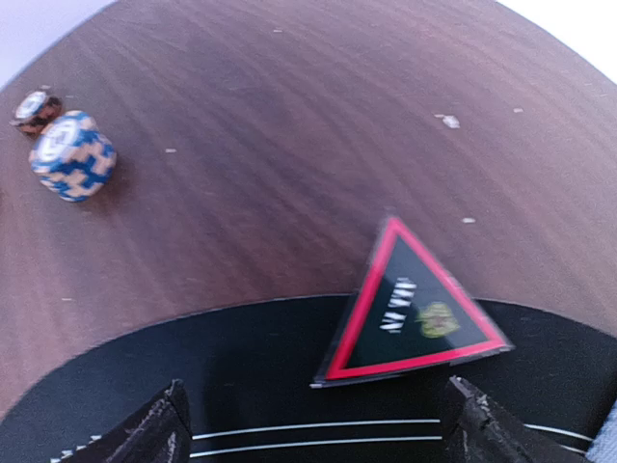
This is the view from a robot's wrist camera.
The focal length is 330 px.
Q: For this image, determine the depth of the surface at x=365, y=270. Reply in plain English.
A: The depth is 12.2 centimeters.
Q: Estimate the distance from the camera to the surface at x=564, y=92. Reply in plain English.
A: About 16.0 centimeters from the camera.
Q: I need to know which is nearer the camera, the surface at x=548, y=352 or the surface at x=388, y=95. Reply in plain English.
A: Pretty sure it's the surface at x=548, y=352.
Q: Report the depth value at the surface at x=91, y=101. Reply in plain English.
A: The depth is 17.9 centimeters.
